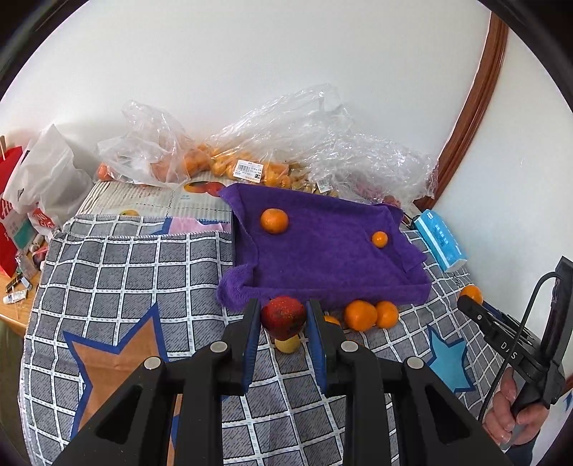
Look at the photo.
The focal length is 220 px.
<question>Is the red fruit @ 283,317 more than 1.1 cm wide from edge to edge? Return a boolean.</question>
<answer>True</answer>
<question>i need to know: does the larger orange @ 361,316 go farther from the camera or closer to the camera when it's moved to the red fruit @ 283,317?</question>
<answer>Closer</answer>
<question>Using the wrist camera's axes, express the position of the larger orange @ 361,316 relative to the purple towel @ 325,257 as left/right, up/down and forward/back distances. (Unit: centimetres)</question>
<answer>Right by 2.8 cm, down by 6.7 cm, back by 9.1 cm</answer>
